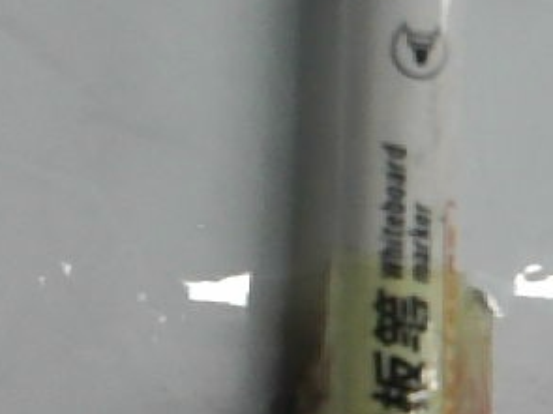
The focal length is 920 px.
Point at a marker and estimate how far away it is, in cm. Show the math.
Location: (396, 285)
Edge pixels: (329, 313), (457, 316)
Span in the image = sqrt((457 - 329)**2 + (316 - 313)**2) = 128 px
Real span ~ 1.4 cm
Distance from the camera = focal length * real span / span in the image = 920 * 1.4 / 128 = 10.1 cm
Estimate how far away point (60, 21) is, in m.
0.113
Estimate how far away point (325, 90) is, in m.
0.127
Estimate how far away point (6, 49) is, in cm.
11.1
